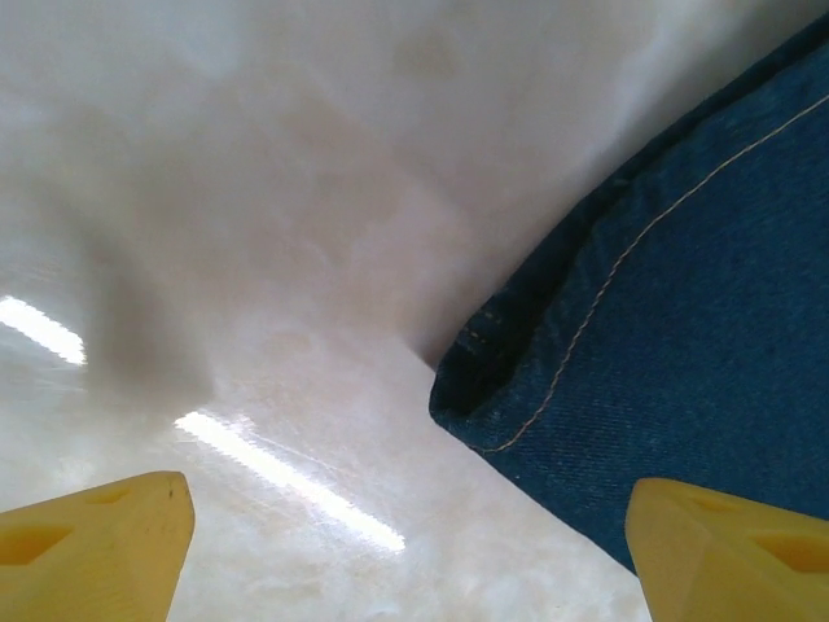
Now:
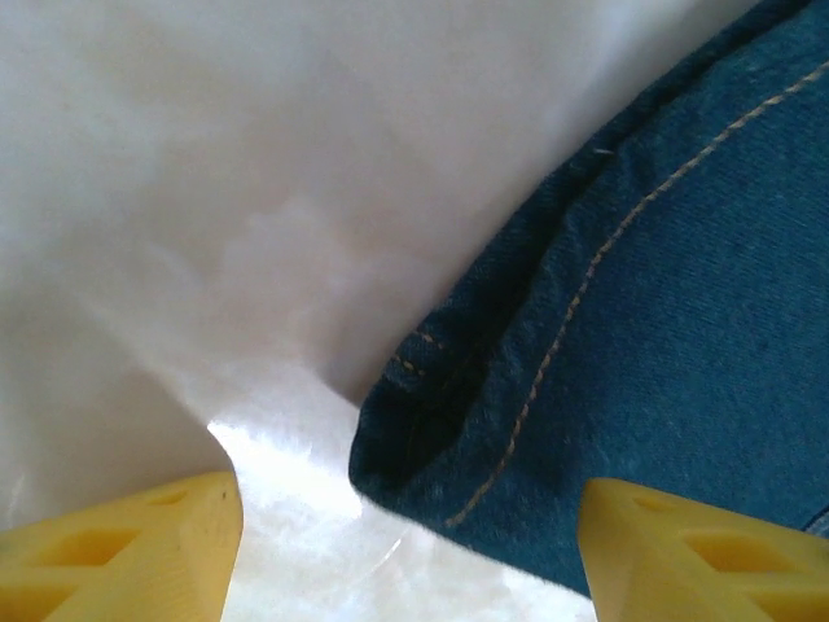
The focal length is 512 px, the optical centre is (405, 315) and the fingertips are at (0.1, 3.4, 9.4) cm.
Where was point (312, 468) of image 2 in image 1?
[396, 416]
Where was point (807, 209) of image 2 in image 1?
[796, 232]
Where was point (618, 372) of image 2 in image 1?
[640, 358]
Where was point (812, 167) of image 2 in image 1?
[794, 198]
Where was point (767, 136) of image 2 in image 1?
[752, 173]
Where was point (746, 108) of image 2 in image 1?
[731, 152]
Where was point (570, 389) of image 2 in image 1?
[597, 360]
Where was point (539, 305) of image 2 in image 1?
[573, 288]
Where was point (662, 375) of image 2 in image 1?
[679, 367]
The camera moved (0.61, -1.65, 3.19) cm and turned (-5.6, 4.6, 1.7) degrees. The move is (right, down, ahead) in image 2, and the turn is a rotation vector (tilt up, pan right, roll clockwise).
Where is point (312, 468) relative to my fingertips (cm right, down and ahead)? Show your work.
Match in image 1: (396, 416)
Lens distortion: small
Corrected for the turn = (396, 416) rotated by (5.6, -4.6, -1.7) degrees = (357, 366)
Shift in y = 366 − 468 = -102 px
Pixels from centre = 366 − 315 = 51 px
Depth = (focal length × move down − pixels from centre × move ahead) / shift = (512 × (-1.65) − 51 × 3.19) / (-102) = (-844.8 − 162.69) / (-102) = -1007.49 / (-102) = 9.9 cm
Right of the camera = (x − centre x) × depth / focal length = (312 − 405) × 9.9 / 512 = -1.8 cm
Down from the camera = (y − centre y) × depth / focal length = (468 − 315) × 9.9 / 512 = 3.0 cm
Offset = (right, down, depth) − fingertips = (-1.8, 3.0, 9.9) − (0.1, 3.4, 9.4) = (-1.9, -0.4, 0.5) cm
Between the fingers? maybe
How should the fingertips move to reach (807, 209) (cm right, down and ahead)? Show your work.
Match in image 1: (796, 232)
Lens distortion: small
Corrected for the turn = (796, 232) rotated by (5.6, -4.6, -1.7) degrees = (739, 175)
Shift in x = 739 − 807 = -68 px
Pixels from centre = 739 − 405 = 334 px
Depth = (focal length × move right − pixels from centre × move ahead) / shift = (512 × 0.61 − 334 × 3.19) / (-68) = (312.32 − 1065.46) / (-68) = -753.14 / (-68) = 11.1 cm
Right of the camera ≈ 8.9 cm
Down from the camera ≈ -2.3 cm
Offset = (right, down, depth) − fingertips = (8.9, -2.3, 11.1) − (0.1, 3.4, 9.4) = (8.8, -5.7, 1.7) cm
Between the fingers? no
